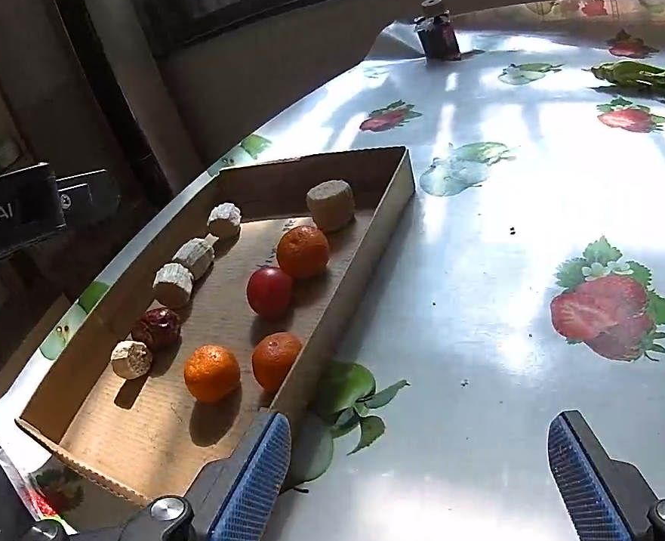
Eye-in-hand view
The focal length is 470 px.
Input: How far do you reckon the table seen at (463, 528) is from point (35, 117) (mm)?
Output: 2106mm or so.
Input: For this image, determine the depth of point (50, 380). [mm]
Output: 290mm or so.
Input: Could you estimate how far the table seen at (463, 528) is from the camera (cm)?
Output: Depth: 15.9cm.
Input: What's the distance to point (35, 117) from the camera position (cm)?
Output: I'd say 160.0cm.
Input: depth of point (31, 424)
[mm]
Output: Looks like 267mm.
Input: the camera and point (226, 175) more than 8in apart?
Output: Yes
